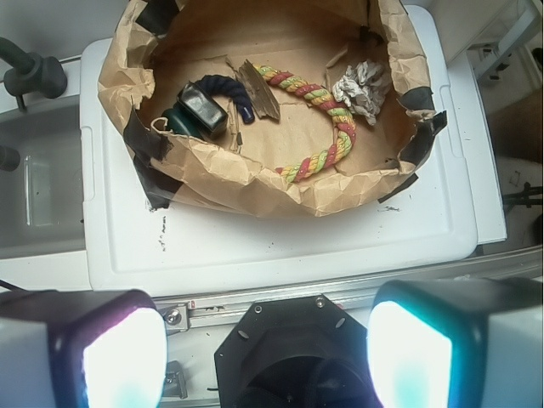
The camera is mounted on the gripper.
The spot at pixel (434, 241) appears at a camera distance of 28.9 centimeters.
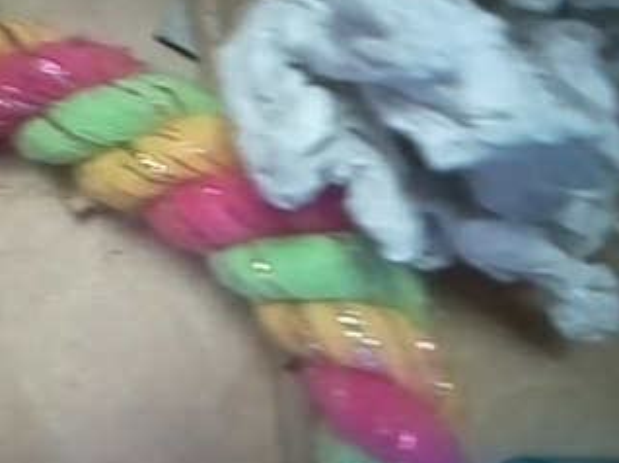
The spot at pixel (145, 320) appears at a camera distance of 8.8 centimeters.
